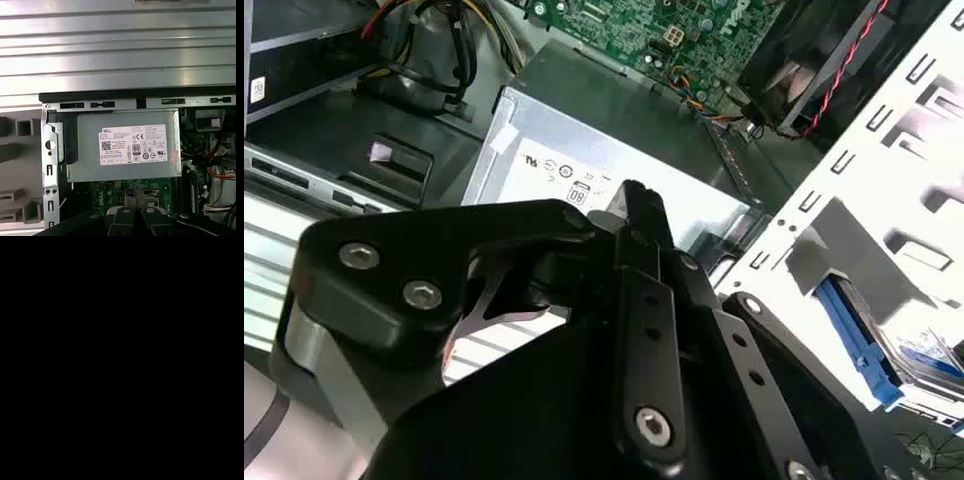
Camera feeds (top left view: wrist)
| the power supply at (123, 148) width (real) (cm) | 8 |
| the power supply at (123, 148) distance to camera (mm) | 222 |
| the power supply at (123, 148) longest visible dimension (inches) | 5 |
